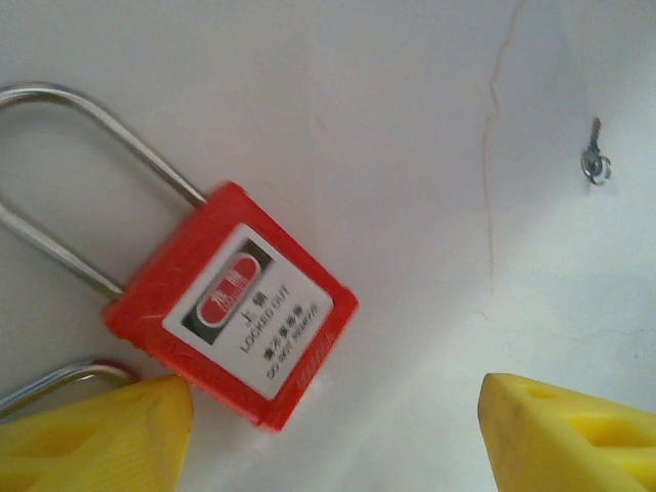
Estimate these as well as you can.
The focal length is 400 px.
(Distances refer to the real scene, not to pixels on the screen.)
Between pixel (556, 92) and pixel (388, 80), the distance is 109 millimetres.
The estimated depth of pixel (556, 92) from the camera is 196 millimetres.
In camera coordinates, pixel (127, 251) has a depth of 93 millimetres.
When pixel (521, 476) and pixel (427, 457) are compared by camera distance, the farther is pixel (427, 457).
